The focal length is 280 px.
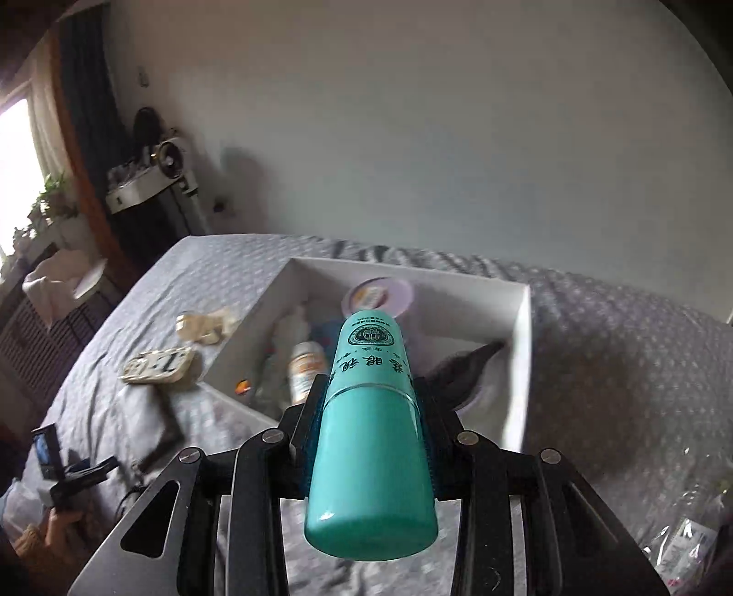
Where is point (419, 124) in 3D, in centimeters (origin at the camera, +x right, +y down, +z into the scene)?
(17.5, -61.2, 77.8)

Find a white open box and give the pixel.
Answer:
(521,366)

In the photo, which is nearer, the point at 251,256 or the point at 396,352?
the point at 396,352

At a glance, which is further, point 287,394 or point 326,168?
point 326,168

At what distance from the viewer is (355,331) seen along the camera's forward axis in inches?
5.04

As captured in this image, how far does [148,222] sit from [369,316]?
2.204 m

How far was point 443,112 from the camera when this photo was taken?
0.714m

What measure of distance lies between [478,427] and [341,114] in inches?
40.76

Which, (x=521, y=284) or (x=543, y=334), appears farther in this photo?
(x=543, y=334)

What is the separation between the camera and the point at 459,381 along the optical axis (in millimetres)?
277

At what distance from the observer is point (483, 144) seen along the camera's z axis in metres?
0.737

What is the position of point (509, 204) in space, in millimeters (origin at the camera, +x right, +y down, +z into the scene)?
(494, -364, 839)

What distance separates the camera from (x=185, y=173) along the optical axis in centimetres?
109.0

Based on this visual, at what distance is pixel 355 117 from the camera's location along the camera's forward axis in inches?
32.97

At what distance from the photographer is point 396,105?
29.75 inches

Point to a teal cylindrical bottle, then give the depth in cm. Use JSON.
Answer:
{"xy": [371, 441], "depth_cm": 7.2}

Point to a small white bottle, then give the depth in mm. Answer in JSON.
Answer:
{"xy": [304, 366], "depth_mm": 262}

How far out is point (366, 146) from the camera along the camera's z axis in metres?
0.907

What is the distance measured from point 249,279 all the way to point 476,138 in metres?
0.787

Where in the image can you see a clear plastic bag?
[686, 545]

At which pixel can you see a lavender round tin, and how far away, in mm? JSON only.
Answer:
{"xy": [381, 293], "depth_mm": 285}

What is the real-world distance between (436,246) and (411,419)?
1080mm
